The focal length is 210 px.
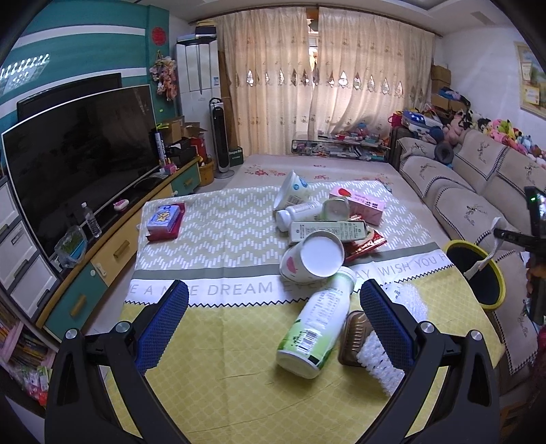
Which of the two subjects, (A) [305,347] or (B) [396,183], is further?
(B) [396,183]

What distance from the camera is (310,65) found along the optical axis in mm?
2091

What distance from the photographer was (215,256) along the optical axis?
13.66 inches

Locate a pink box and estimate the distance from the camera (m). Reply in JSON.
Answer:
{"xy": [362, 202], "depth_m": 0.406}

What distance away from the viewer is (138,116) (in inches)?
53.98

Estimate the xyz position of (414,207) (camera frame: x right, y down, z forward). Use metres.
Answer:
(1.163, -0.145, 1.420)

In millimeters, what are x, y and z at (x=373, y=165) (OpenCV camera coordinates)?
(1182, -681, 2148)

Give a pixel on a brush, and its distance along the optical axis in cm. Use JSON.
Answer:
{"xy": [372, 359], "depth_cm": 15.1}

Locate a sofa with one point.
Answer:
(471, 191)

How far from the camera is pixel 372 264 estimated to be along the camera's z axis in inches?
12.45

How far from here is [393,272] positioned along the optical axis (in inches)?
11.74

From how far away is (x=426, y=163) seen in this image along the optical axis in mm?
1469

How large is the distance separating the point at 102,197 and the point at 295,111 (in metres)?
2.420

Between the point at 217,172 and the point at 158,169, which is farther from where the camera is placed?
the point at 217,172

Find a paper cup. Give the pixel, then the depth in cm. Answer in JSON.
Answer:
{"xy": [312, 260], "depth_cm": 22.7}

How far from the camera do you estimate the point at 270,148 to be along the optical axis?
2.780 meters

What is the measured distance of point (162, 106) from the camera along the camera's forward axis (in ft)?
6.025

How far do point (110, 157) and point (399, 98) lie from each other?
3297mm

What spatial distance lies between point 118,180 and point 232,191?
4.703 feet

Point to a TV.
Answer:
[78,161]

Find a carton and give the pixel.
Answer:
[328, 227]

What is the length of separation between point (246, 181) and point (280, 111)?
132.6 cm

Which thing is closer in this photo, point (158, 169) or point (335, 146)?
point (158, 169)
